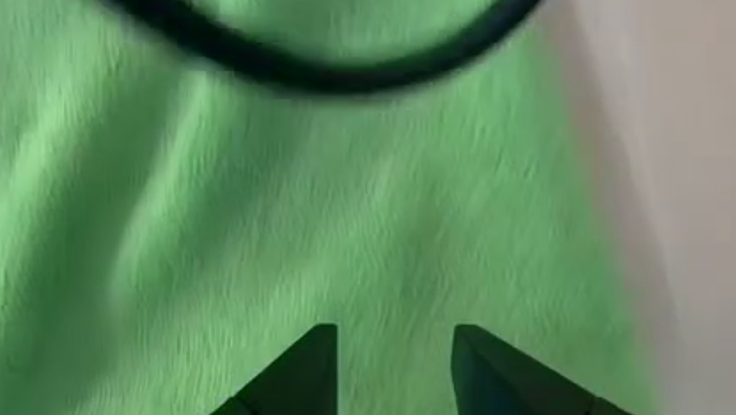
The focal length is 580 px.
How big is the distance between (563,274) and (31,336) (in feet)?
0.477

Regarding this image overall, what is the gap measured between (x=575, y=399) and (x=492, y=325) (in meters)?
0.074

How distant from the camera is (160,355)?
6.02 inches

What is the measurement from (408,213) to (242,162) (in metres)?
0.046

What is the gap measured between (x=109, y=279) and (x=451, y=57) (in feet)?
0.364

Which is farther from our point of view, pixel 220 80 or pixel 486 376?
pixel 220 80

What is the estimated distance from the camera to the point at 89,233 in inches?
6.14

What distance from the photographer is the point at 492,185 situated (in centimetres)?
15.2

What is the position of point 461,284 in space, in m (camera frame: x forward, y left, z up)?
(0.149, -0.024, -0.020)

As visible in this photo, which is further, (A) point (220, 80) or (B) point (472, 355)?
(A) point (220, 80)

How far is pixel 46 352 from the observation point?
0.154 meters

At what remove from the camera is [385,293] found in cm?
14.8

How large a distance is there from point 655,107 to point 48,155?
16.0cm

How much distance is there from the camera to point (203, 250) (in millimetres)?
154

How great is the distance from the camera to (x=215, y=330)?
15.2cm

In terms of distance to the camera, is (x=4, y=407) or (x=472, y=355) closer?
(x=472, y=355)

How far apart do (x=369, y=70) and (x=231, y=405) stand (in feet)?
0.353

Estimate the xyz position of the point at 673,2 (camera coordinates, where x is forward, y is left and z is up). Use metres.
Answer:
(0.151, -0.077, 0.052)

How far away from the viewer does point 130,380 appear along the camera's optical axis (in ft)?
0.503

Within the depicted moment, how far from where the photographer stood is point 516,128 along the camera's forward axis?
0.153m

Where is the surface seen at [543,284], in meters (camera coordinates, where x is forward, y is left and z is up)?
(0.149, -0.045, -0.020)
